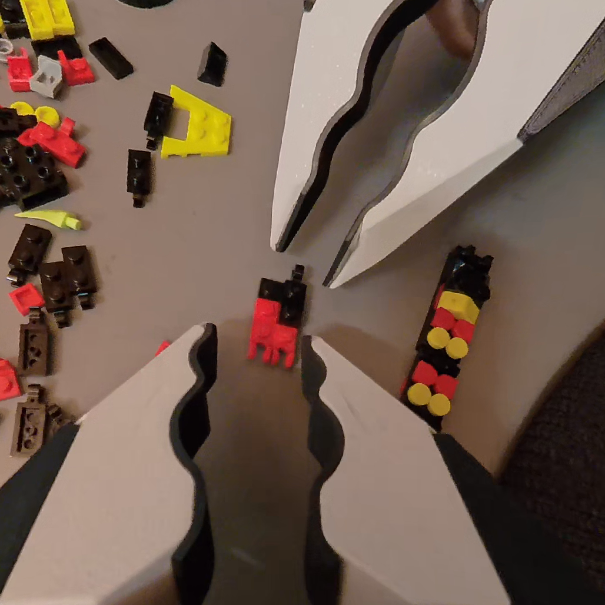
* **depth to pixel [154, 52]:** 204 mm.
* **d_depth(pixel [129, 186], pixel [108, 540]):** 109 mm.
* **pixel [528, 98] depth:** 134 mm.
* **pixel [501, 304] distance from lens:** 208 mm.
* **pixel [317, 39] compared to pixel [487, 505], nearer:** Pixel [487, 505].
* **measured distance pixel [528, 98] to pixel [501, 304]:** 94 mm.
